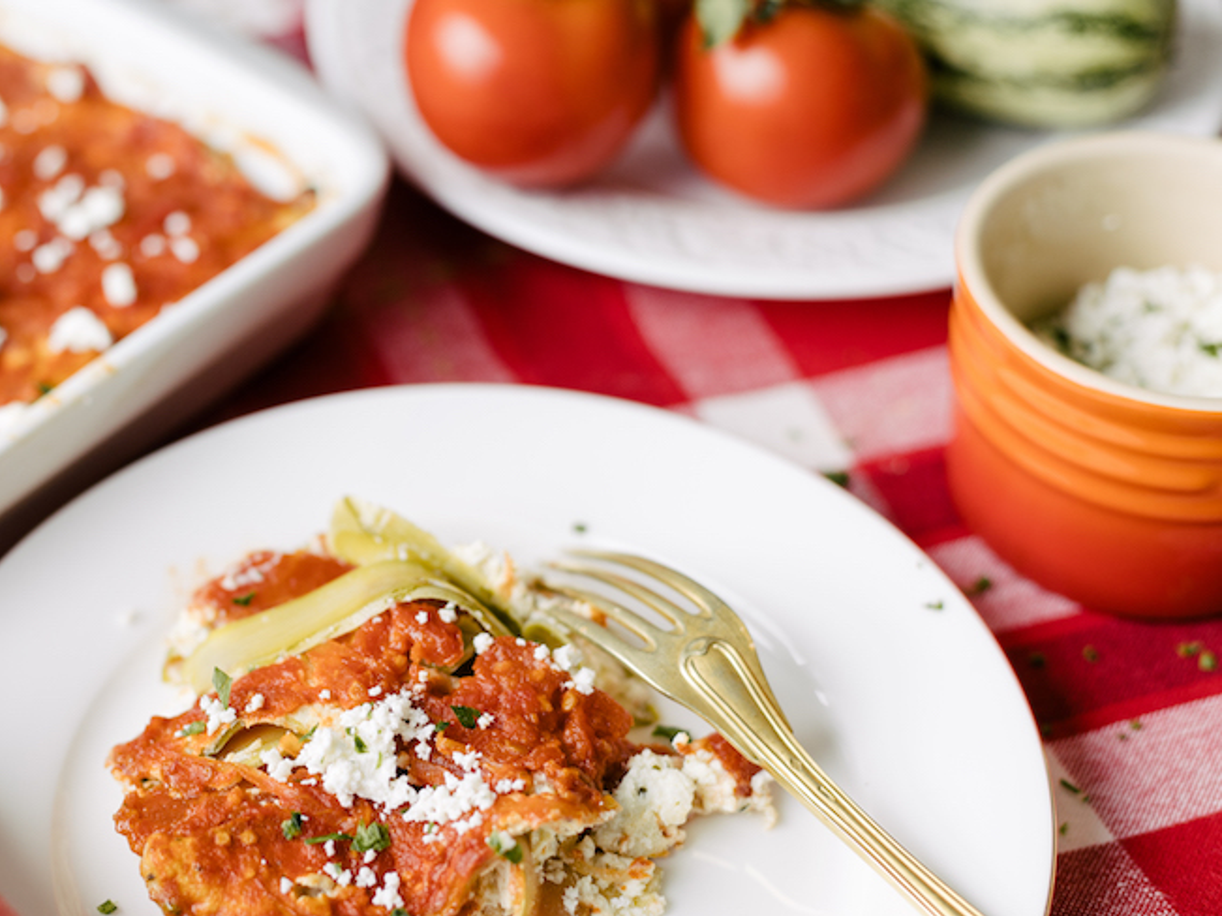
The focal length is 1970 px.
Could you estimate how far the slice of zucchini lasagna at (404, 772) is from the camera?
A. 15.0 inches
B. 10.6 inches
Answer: A
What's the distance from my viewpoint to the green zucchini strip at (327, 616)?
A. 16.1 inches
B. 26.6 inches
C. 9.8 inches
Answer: A
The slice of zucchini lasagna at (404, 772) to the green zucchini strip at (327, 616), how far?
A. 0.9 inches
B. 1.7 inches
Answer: B
